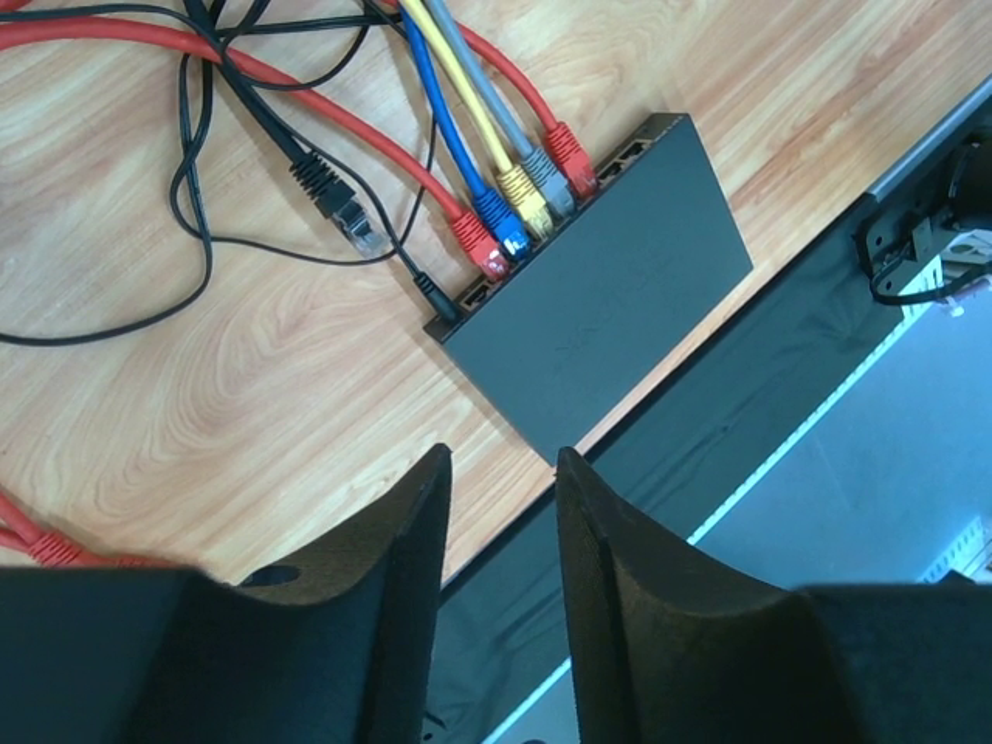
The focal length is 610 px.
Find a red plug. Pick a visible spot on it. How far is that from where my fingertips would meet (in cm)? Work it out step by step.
Where the fingertips would meet: pixel (501, 459), depth ~ 14.9 cm
Red plug: pixel (569, 155), depth ~ 27.0 cm
Forward = object depth - fingertip depth = 27.0 - 14.9 = 12.1 cm
Right of the fingertips ~ 2.9 cm
Down from the fingertips ~ -11.9 cm
Distance = sqrt(forward**2 + right**2 + down**2) = sqrt(12.1**2 + 2.9**2 + (-11.9)**2) = 17.2 cm
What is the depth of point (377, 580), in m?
0.073
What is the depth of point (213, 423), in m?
0.259
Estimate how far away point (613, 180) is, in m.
0.279
